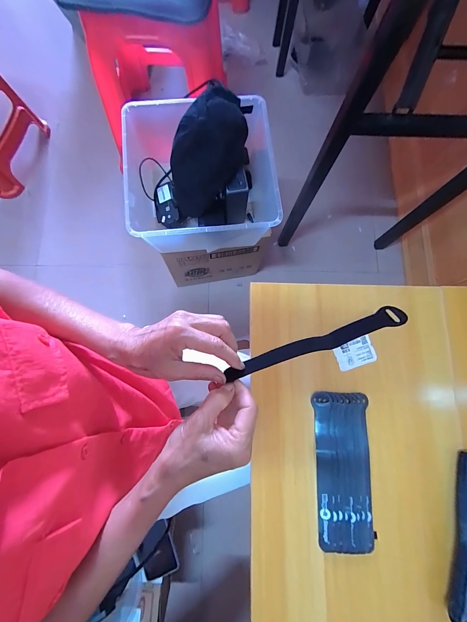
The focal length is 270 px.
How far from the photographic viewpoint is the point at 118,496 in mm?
282

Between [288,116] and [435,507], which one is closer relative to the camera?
[435,507]

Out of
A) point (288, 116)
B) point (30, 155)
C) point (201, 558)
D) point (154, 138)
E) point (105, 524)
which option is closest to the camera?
point (105, 524)

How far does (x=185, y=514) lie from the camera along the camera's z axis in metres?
0.771

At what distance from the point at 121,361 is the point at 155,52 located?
119.3cm

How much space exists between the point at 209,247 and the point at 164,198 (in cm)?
15.6

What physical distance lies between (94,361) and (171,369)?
0.144 meters

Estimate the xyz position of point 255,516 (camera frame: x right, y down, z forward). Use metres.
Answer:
(0.030, 0.284, 0.369)

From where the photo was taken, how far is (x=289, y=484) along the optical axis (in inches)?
14.44

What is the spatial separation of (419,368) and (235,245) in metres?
0.434

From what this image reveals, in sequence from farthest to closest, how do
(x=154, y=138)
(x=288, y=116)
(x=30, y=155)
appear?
(x=288, y=116) > (x=30, y=155) > (x=154, y=138)

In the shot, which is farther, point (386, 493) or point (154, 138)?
point (154, 138)

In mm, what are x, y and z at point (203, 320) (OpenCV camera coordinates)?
(-31, 10, 270)

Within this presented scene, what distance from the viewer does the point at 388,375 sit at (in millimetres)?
400

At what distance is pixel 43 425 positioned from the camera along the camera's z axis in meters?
0.206

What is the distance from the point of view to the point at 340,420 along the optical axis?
0.381m

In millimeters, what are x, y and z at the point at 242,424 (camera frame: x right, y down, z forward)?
(8, 106, 250)

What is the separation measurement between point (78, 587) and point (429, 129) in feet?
2.685

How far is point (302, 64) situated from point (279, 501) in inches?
58.82

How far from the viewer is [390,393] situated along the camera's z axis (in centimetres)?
39.3

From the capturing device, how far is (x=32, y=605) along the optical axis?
0.180 m

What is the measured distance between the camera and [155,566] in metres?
0.605

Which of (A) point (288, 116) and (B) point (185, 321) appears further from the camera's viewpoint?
(A) point (288, 116)
